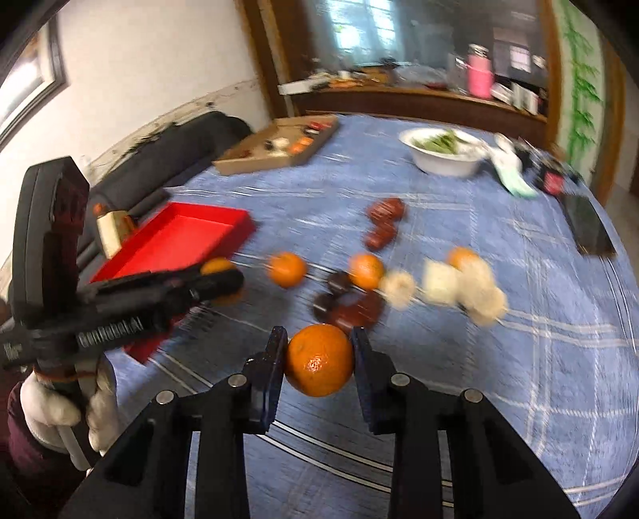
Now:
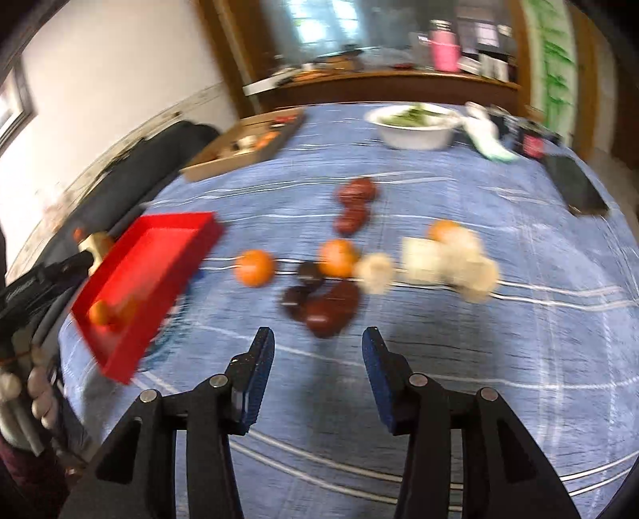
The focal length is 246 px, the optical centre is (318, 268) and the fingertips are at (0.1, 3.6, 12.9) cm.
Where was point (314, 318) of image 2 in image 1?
[340, 323]
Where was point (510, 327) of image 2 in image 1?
[509, 351]
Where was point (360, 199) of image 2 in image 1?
[389, 218]
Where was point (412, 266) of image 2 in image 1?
[430, 287]
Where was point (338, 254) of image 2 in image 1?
[365, 267]
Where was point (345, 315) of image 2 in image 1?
[368, 323]
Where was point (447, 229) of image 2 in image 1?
[464, 256]
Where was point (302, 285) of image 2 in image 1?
[330, 292]
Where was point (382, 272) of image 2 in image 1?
[403, 289]
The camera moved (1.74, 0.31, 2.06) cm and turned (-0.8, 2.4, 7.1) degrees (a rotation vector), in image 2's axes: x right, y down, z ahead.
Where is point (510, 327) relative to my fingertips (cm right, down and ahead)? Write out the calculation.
In image 1: (509, 351)
Lens distortion: too large to triangulate
Depth by eye ≈ 13.5 cm
Right of the camera ≈ 14.0 cm
Down from the camera ≈ 4.3 cm
Offset = (right, down, depth) - fingertips = (14.0, 4.3, 13.5) - (0.1, 3.6, 12.9) = (13.9, 0.7, 0.6) cm
Between the fingers? no
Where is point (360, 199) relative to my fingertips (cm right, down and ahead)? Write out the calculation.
In image 1: (389, 218)
Lens distortion: too large to triangulate
Depth by eye ≈ 25.4 cm
Right of the camera ≈ 4.5 cm
Down from the camera ≈ -7.4 cm
Offset = (right, down, depth) - fingertips = (4.5, -7.4, 25.4) - (0.1, 3.6, 12.9) = (4.4, -11.0, 12.5) cm
Between the fingers? no
